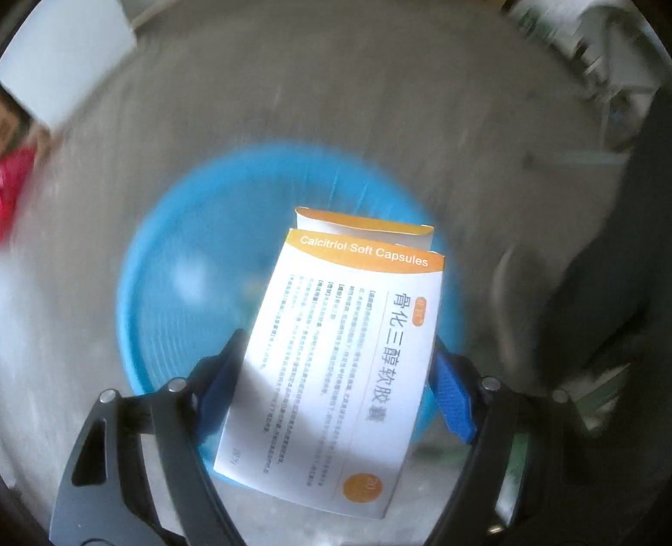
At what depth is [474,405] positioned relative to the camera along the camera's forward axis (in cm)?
6.9

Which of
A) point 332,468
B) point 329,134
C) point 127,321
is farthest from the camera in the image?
point 329,134

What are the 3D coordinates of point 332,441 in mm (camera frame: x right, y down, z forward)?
(-1, 58, 78)

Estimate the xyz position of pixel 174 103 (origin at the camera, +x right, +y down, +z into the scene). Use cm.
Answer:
(-34.1, -35.7, 40.0)

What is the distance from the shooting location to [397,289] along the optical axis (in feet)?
0.344

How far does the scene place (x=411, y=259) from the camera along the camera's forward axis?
0.112 metres

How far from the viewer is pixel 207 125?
1.309ft

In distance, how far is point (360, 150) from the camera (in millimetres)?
409

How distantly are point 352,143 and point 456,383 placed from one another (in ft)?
1.375

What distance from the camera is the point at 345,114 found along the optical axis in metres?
0.418

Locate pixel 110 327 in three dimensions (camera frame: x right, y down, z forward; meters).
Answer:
(-0.396, 0.098, 0.335)

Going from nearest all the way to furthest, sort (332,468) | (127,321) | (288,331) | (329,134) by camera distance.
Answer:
(332,468) < (288,331) < (127,321) < (329,134)

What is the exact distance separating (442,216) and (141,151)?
1.895 feet

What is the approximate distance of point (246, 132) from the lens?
0.400 m

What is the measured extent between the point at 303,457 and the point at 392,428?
33 mm

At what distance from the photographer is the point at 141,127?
388 mm

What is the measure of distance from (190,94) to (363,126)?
0.378 metres

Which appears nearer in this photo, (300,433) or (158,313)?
(300,433)

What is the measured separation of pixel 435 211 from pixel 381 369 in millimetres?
366

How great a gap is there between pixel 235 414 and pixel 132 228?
44.5 cm

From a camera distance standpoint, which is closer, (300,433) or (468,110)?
(300,433)

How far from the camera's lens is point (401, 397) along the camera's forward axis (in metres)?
0.086

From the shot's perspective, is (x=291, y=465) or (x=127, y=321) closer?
(x=291, y=465)
